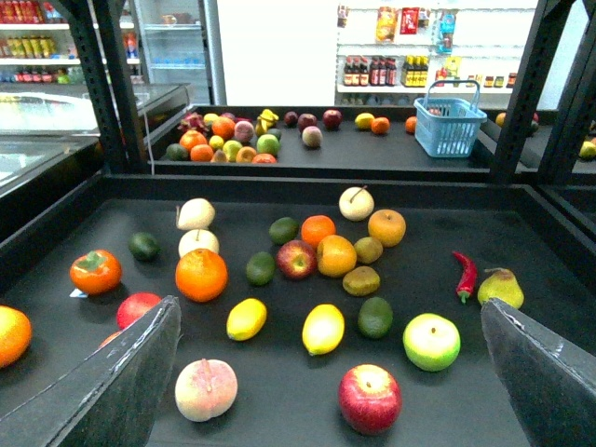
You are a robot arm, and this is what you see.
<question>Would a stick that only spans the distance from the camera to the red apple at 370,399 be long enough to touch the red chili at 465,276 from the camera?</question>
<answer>no</answer>
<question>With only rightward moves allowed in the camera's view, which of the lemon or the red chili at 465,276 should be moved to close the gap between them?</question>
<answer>the lemon</answer>
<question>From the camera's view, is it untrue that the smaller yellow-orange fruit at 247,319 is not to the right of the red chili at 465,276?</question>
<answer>no</answer>
